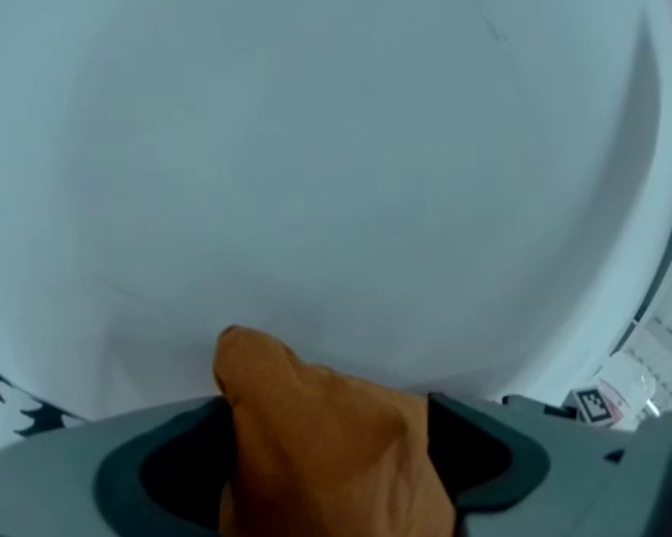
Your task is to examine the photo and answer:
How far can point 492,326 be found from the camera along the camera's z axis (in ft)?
0.558

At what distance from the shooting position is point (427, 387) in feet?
0.592

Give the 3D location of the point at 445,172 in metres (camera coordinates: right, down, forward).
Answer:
(0.049, -0.044, 0.096)

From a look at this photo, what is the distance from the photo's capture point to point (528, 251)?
0.141 metres

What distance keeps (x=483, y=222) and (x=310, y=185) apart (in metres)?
0.097

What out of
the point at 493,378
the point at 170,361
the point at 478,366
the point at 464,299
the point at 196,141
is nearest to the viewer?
the point at 196,141

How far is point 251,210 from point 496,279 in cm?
15.9

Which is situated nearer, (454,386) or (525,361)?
(454,386)

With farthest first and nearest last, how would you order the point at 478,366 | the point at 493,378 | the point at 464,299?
the point at 493,378 > the point at 478,366 > the point at 464,299

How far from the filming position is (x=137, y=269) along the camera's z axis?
0.244 ft

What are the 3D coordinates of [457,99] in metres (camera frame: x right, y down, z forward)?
(0.052, -0.074, 0.081)

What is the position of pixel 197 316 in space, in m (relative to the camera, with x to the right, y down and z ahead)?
(-0.062, 0.021, 0.091)

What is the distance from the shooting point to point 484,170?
101mm

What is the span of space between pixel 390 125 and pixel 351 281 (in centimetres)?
6.8

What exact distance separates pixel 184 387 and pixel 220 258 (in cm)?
8.6

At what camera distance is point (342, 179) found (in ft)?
0.278

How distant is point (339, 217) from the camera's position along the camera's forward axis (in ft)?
0.299

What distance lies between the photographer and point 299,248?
9.2cm

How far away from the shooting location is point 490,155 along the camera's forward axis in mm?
98

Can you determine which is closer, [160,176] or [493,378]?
[160,176]

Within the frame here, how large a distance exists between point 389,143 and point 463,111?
41 mm

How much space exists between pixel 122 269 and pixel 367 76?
11.9cm

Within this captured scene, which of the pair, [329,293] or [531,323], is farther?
[531,323]
